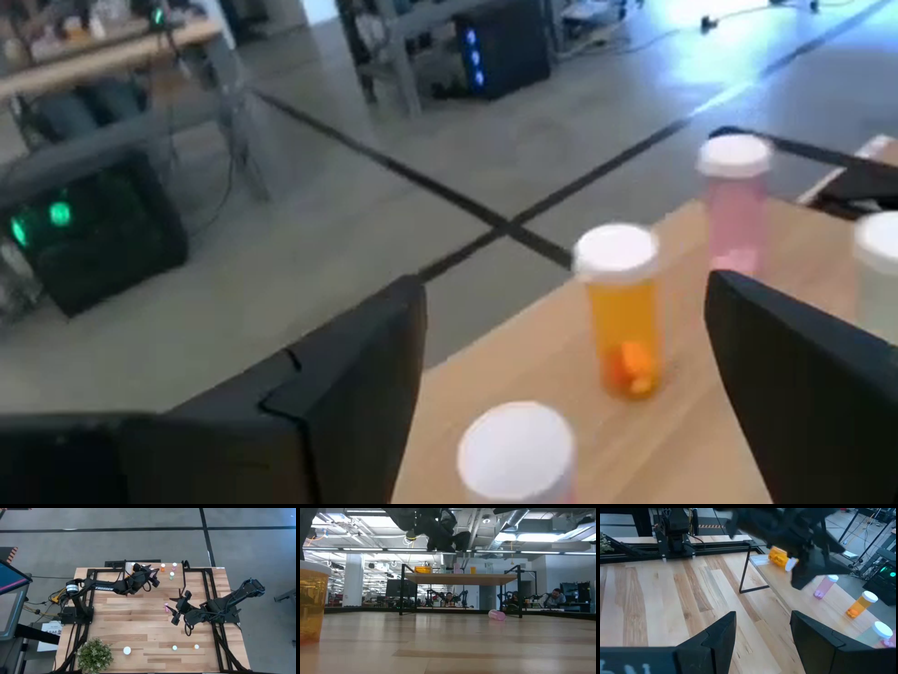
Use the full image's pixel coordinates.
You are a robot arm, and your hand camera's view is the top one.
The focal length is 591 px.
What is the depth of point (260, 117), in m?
3.76
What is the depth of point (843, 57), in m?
2.84
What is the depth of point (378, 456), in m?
0.08
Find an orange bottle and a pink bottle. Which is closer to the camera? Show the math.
Orange bottle: at (617, 310), depth ≈ 19.4 cm
Pink bottle: at (516, 456), depth ≈ 12.9 cm
Comparison: 12.9 < 19.4
Answer: pink bottle
